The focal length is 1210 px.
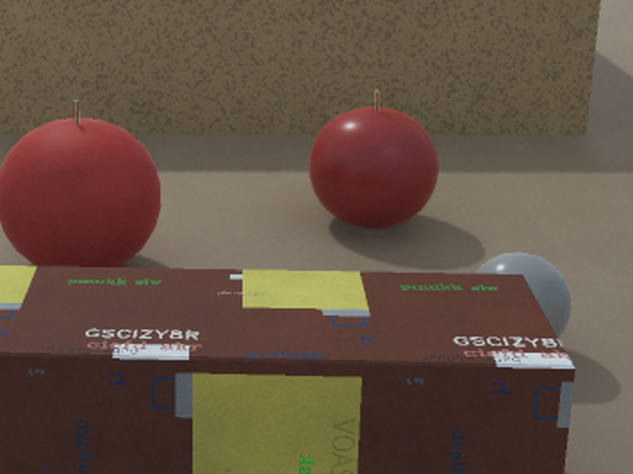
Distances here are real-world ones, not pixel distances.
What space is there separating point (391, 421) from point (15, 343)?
0.111 metres

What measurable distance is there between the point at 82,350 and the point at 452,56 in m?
0.461

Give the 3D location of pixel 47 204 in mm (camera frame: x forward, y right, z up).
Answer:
(508, -114, 14)

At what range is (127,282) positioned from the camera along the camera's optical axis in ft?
1.292

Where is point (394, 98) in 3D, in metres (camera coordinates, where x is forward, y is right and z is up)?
(0.766, 0.048, 0.086)

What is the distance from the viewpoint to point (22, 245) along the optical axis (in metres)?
0.522

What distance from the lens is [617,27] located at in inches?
43.33

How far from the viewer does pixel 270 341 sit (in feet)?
1.177

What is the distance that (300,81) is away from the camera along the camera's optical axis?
0.756 m

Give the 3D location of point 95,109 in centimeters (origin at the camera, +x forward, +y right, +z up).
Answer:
(75.1, -13.8, 8.0)

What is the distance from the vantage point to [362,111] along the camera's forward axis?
0.605 meters

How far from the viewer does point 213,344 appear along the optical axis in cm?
35.5

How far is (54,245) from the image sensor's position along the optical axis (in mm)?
515

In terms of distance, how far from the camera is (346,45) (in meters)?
0.751
